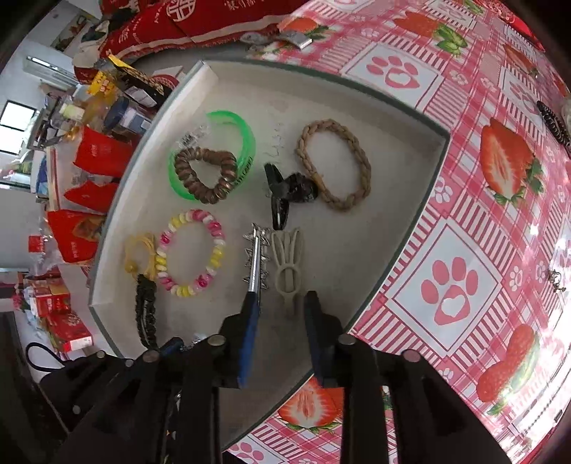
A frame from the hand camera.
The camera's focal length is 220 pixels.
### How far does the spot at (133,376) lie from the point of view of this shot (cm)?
5.7 centimetres.

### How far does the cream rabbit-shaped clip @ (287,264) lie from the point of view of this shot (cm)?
13.5 centimetres.

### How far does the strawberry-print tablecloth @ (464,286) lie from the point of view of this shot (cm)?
10.6 centimetres.

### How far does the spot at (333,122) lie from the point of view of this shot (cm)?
12.8 centimetres.

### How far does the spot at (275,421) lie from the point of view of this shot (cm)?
14.4 centimetres.

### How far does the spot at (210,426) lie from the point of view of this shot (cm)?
4.2 centimetres.

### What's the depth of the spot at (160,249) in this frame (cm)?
16.6 centimetres.

